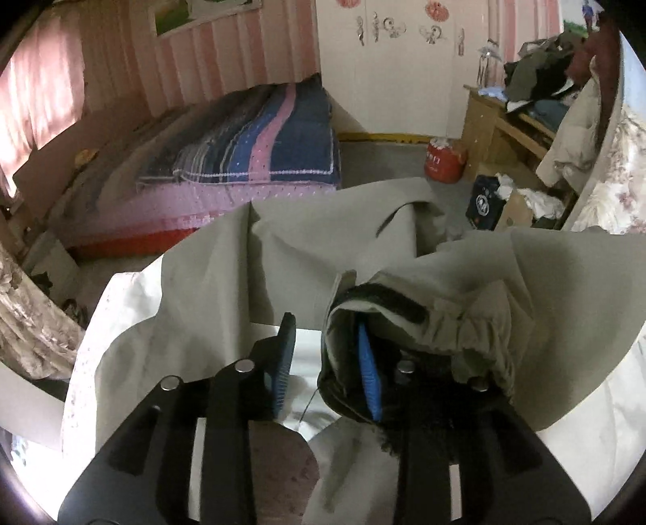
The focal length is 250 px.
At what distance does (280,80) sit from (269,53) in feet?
1.168

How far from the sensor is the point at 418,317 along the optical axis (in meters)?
0.090

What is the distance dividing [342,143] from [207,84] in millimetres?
1729

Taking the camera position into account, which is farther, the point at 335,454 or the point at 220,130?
the point at 220,130

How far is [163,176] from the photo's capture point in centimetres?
89.5

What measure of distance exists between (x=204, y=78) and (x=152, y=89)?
0.752 meters

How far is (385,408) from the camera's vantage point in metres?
0.063

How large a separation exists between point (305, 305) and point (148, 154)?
1483mm

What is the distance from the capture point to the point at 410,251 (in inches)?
6.17

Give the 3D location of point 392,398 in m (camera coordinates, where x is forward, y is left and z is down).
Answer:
(0.064, -0.021, 0.042)

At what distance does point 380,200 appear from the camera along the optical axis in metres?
0.188

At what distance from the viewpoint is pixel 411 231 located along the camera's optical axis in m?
0.166

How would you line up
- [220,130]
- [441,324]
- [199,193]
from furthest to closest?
[220,130]
[199,193]
[441,324]

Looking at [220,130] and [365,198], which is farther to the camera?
[220,130]

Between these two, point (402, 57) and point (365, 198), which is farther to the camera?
point (402, 57)

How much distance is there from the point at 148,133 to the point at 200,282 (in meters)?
2.133

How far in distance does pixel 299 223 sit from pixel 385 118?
224.6 cm

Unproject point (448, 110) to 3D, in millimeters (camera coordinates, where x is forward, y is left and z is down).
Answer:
(1833, -1179, -1403)

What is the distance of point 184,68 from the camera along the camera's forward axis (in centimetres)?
185.4

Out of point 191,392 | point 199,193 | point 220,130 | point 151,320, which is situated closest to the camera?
point 191,392

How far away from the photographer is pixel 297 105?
1342mm

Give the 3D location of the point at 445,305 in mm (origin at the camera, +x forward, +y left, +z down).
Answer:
(94, -51, 19)

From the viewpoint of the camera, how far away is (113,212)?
955 millimetres
